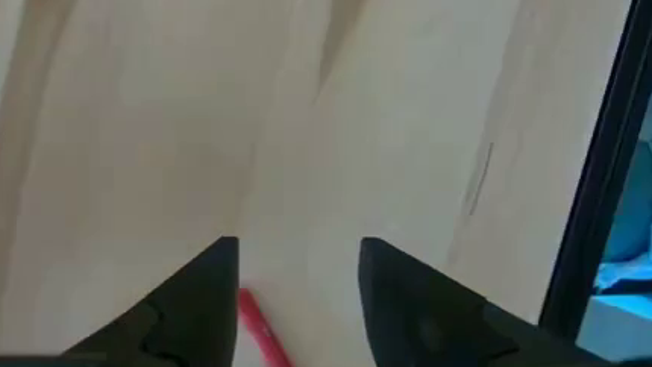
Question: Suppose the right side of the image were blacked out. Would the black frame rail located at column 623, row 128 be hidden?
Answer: yes

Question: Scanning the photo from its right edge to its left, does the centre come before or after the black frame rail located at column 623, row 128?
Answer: after

